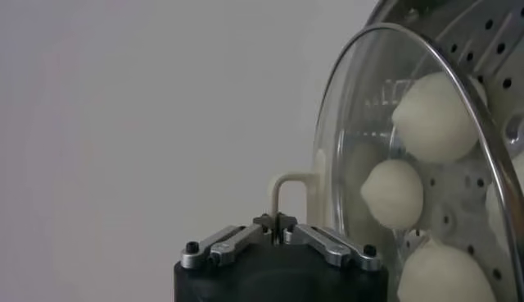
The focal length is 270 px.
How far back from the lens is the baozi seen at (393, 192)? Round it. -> It's roughly 27 centimeters from the lens.
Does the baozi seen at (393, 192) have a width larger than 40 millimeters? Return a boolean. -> True
